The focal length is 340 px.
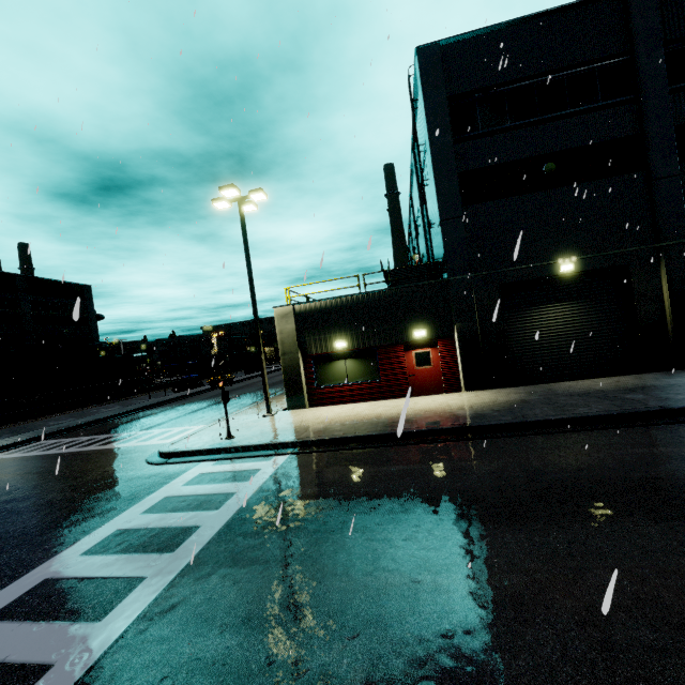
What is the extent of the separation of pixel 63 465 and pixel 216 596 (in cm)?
1201

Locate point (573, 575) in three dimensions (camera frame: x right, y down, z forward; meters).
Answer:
(2.73, 2.76, 4.05)

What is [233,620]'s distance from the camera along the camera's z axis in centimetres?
408

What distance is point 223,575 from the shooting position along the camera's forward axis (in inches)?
195

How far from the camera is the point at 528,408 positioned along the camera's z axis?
10.7m

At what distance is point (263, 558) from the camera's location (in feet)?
17.2

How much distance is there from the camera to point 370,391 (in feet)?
51.3

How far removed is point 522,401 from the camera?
38.1 ft

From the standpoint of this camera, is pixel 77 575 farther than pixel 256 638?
Yes

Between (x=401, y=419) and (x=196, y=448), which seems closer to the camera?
(x=401, y=419)

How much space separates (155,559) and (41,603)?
1.45 meters

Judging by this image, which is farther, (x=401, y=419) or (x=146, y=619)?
(x=146, y=619)

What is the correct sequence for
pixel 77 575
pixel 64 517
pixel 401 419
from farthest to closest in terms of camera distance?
pixel 64 517 > pixel 77 575 > pixel 401 419

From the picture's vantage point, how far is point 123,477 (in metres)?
10.2

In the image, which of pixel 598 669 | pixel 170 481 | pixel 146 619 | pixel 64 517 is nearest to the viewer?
pixel 598 669

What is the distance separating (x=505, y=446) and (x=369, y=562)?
5183 mm

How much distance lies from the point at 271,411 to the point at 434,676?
43.1ft

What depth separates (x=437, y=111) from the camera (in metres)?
14.6

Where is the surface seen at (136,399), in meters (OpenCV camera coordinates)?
(-22.20, 6.17, 36.91)

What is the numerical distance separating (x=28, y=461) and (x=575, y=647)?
18705 mm

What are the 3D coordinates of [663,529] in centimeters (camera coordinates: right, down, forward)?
(435, 253, 464)

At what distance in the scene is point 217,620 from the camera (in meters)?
4.12

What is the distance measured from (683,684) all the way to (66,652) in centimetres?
610
